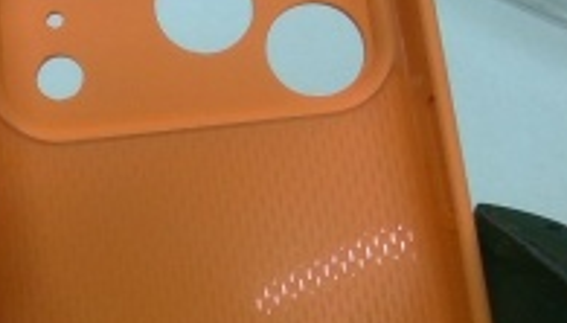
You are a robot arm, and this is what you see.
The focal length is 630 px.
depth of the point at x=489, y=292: 0.092 m
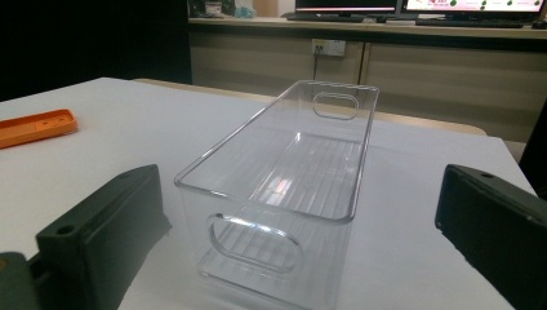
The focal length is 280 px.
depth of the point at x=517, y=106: 1.291 m
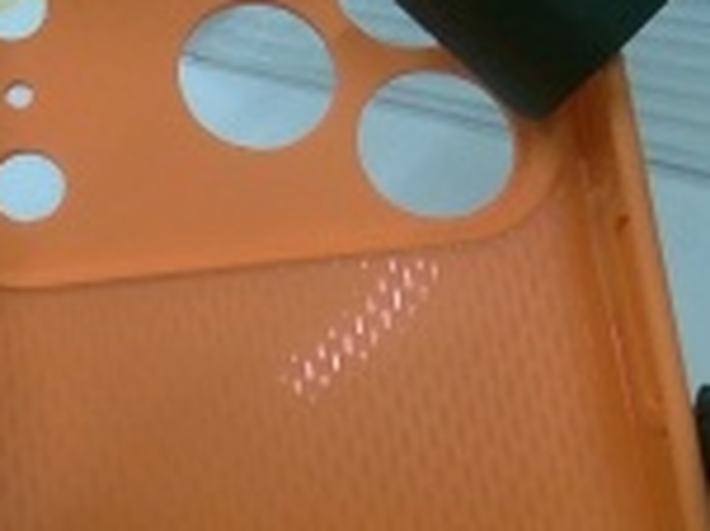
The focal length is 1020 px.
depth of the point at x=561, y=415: 0.095 m
